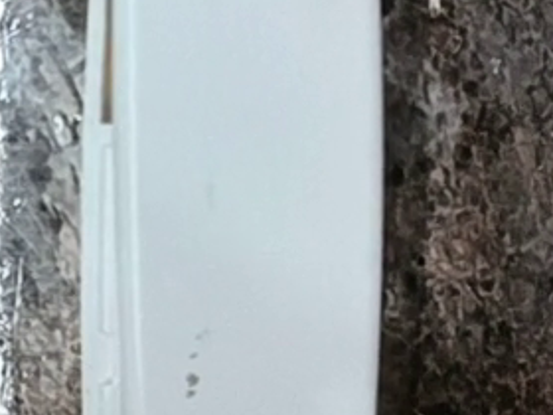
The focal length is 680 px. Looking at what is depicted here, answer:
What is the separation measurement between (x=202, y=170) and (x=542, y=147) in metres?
0.055

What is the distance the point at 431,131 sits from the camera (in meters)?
0.097

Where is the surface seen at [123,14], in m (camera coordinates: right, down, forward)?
(-0.017, -0.021, 0.071)

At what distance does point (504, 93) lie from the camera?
0.097 m

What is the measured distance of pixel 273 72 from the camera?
0.241 ft

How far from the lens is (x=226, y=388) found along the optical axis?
7.4 centimetres

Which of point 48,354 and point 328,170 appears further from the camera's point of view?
point 48,354

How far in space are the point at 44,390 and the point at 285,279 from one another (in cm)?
4.8

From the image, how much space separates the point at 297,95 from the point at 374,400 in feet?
0.120

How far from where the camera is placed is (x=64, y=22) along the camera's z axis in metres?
0.092

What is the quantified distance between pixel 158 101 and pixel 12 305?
45mm

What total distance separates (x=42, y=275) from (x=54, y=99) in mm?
26

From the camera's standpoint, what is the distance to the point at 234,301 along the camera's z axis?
2.90 inches

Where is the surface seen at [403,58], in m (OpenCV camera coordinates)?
(0.019, -0.021, 0.095)

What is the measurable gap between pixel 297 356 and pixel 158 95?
1.28 inches

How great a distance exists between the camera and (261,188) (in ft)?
0.241

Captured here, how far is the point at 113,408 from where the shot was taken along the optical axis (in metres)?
0.074

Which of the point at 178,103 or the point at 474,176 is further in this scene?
the point at 474,176

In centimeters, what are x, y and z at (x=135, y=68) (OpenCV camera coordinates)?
(-1.5, -1.5, 7.1)

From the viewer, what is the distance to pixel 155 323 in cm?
7.3

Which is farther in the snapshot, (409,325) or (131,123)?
(409,325)
